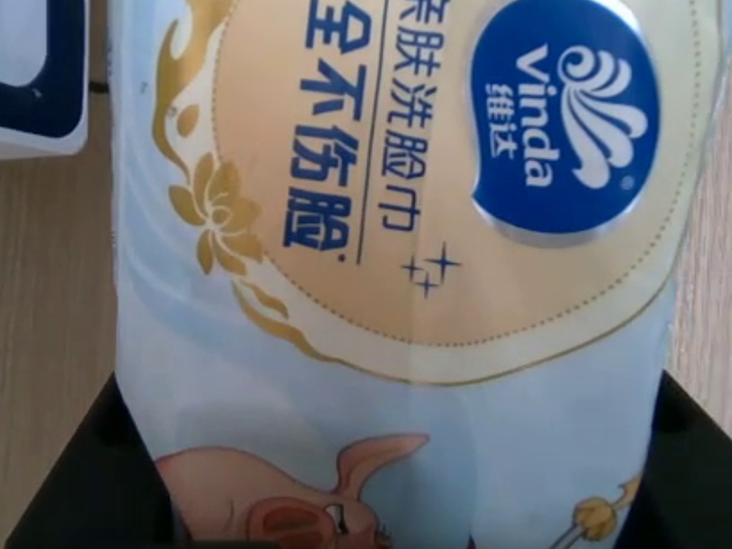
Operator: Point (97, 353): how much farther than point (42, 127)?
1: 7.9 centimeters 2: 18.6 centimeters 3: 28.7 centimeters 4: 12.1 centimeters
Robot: 4
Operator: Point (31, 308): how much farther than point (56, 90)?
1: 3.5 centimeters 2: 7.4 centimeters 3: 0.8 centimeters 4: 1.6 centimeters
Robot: 2
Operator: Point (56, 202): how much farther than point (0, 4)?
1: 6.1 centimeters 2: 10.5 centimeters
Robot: 2
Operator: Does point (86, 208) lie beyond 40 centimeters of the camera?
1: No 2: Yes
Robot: 1
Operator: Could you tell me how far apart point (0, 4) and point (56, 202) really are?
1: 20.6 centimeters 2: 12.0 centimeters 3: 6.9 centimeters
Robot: 2
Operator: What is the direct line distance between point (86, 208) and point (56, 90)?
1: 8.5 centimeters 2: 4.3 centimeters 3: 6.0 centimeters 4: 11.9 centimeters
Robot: 4
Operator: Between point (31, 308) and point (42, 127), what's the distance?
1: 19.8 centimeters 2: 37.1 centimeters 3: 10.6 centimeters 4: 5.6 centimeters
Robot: 3
